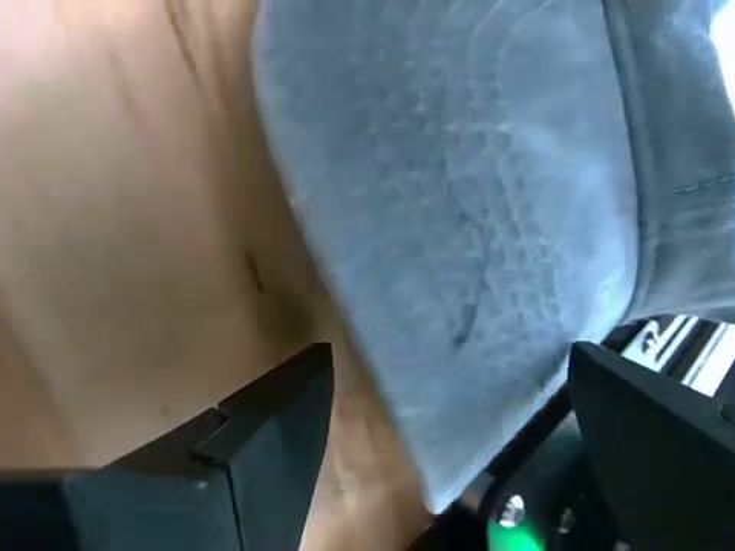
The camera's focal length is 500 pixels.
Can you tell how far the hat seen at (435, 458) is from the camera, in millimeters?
117
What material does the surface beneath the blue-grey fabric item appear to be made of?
Wood
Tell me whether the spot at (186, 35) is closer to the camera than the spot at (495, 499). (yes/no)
yes
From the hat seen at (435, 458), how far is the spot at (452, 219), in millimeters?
57
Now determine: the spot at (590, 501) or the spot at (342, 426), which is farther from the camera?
spot at (590, 501)
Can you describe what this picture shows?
A close-up from a gripper's camera shows a faded blue-grey cap with a stitched brim over a light wooden surface, with two dark gripper jaws at the lower edge.
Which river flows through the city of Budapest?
The Danube flows through Budapest.
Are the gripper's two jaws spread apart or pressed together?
The two jaws are spread apart.
